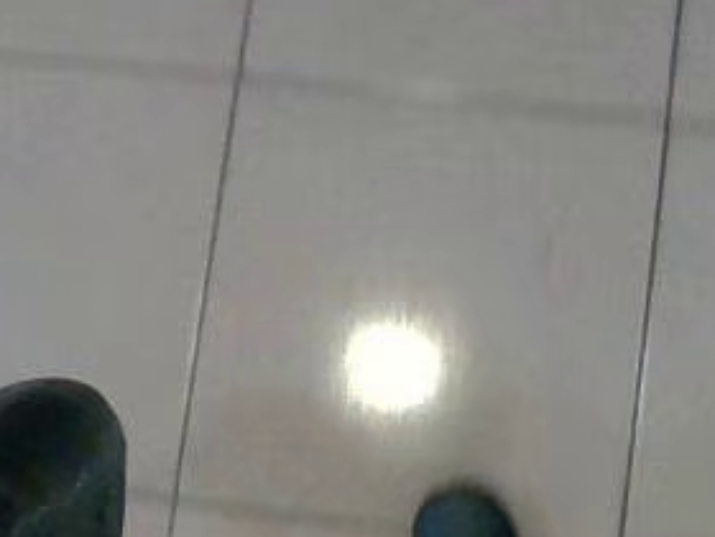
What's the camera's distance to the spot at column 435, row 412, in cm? about 68.8 cm
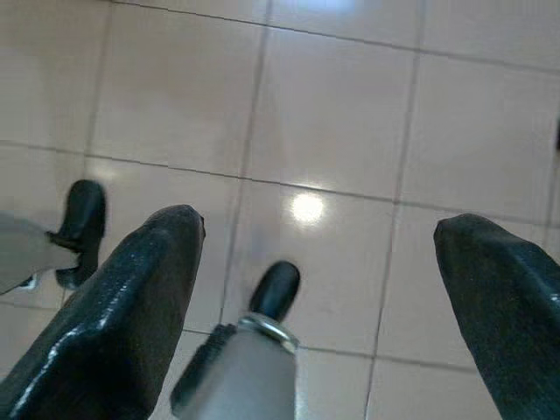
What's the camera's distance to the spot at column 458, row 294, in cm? about 8.9 cm
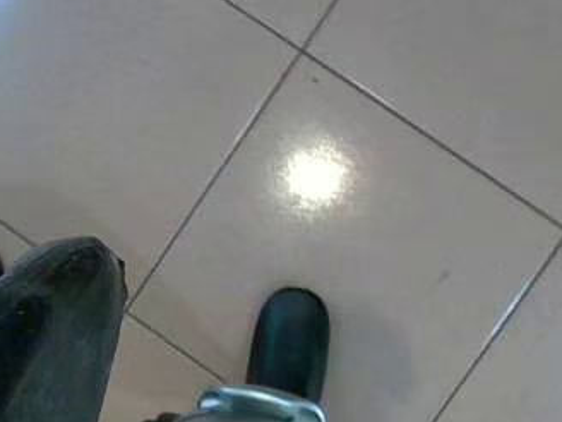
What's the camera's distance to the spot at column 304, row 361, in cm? about 60.9 cm
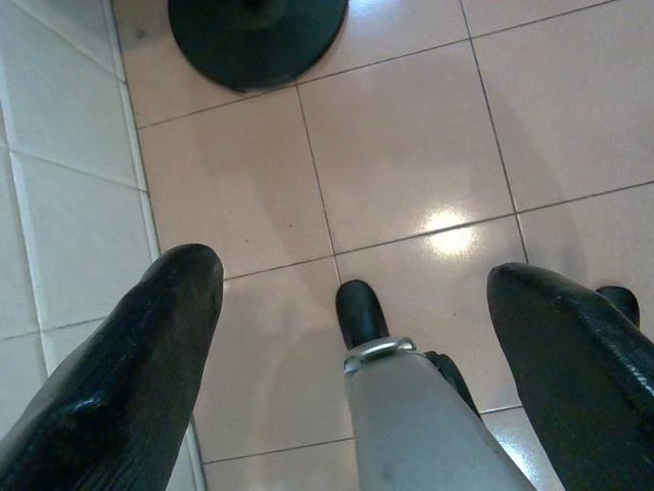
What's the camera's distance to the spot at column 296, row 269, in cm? about 67.3 cm
